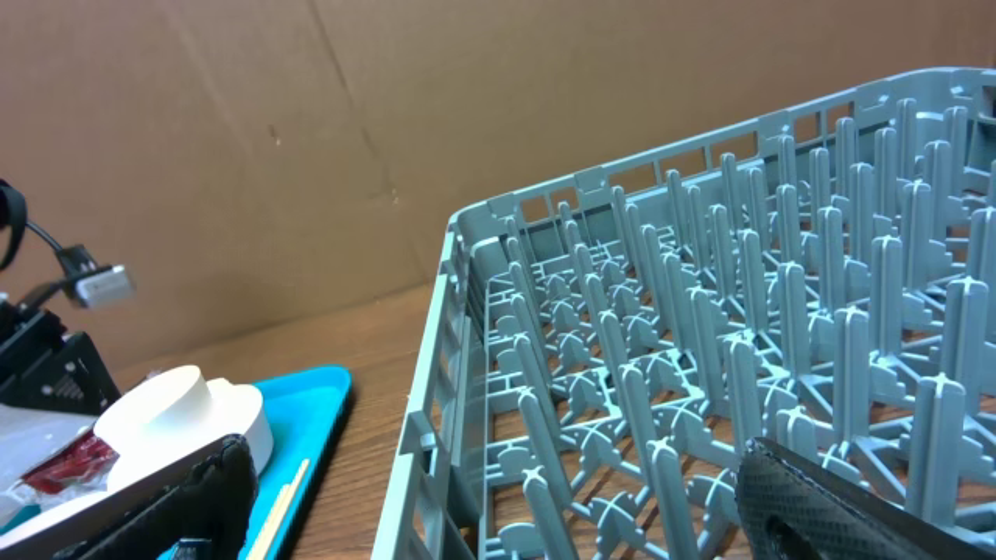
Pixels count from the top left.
The side-to-side move that centers the gripper on the thin wooden stick located at [282, 504] is 15cm to the left.
Relative to where the jaws point in the wrist view, the thin wooden stick located at [282, 504] is 23cm down.
Measured from the camera, the thin wooden stick located at [282, 504] is 36cm away.
